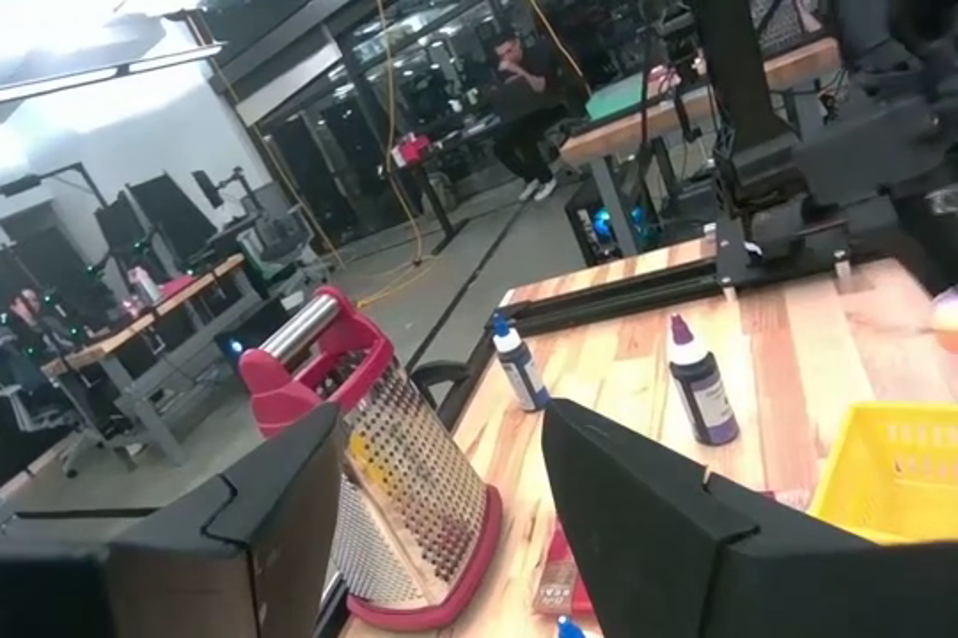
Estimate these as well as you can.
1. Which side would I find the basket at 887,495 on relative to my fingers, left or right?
right
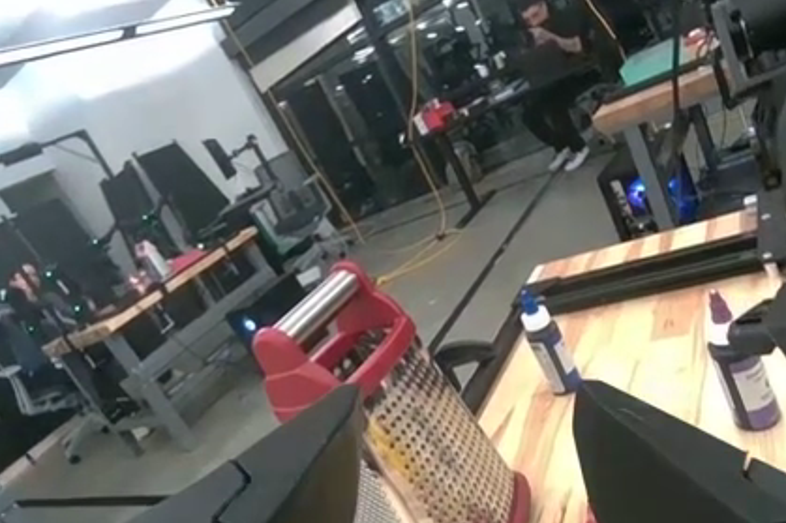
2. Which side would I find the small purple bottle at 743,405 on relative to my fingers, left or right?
right
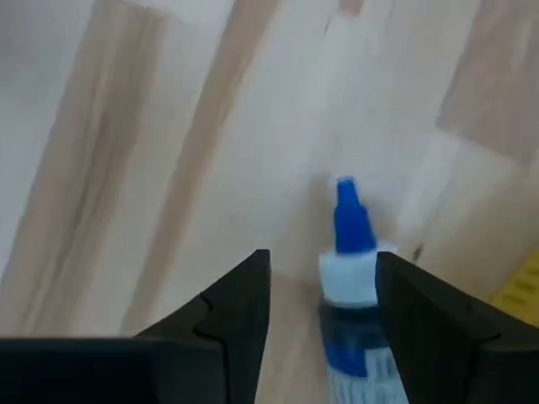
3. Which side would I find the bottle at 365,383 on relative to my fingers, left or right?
right
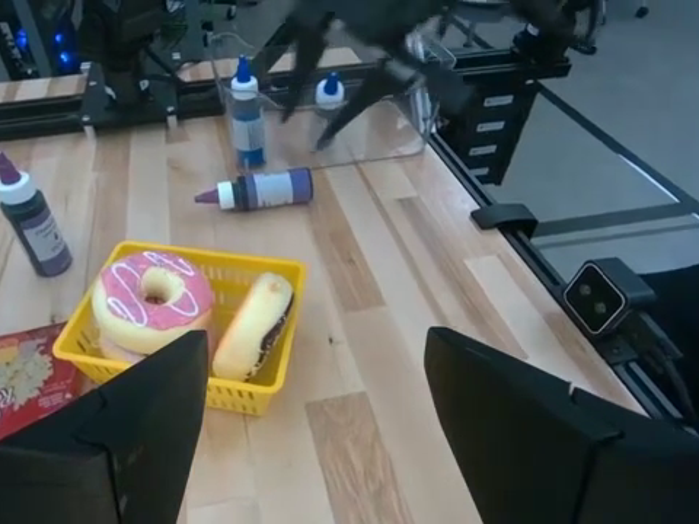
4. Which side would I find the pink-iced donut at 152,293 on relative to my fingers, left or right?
left
